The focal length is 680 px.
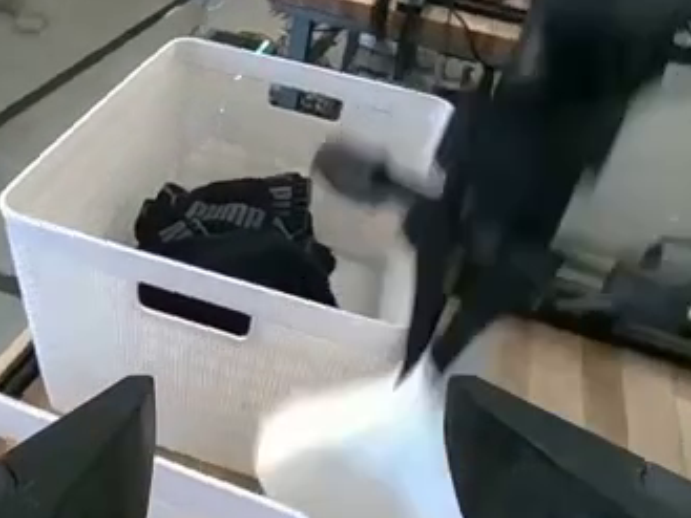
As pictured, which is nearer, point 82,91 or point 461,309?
point 461,309

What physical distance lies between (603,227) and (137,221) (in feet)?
7.731

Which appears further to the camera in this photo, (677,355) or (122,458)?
(677,355)

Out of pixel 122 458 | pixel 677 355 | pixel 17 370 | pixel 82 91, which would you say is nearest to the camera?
pixel 122 458

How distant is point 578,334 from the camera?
31.95 inches

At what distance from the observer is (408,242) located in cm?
35.0

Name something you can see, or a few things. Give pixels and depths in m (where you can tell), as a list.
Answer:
- black garment (232,233): 0.593 m
- white garment (389,485)

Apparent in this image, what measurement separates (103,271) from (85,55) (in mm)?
2989

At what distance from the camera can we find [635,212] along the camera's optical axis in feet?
9.280

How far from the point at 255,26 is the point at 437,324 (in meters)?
3.375

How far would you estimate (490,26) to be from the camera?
1664 mm

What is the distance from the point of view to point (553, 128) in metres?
0.324

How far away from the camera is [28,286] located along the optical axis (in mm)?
456

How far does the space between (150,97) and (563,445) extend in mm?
624

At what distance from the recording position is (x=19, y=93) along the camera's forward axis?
8.760 feet

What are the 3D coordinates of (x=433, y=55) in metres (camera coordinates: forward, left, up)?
(1.733, -0.207, 0.496)

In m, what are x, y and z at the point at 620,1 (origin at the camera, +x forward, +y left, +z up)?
(0.265, -0.097, 0.093)

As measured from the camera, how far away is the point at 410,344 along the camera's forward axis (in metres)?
0.353
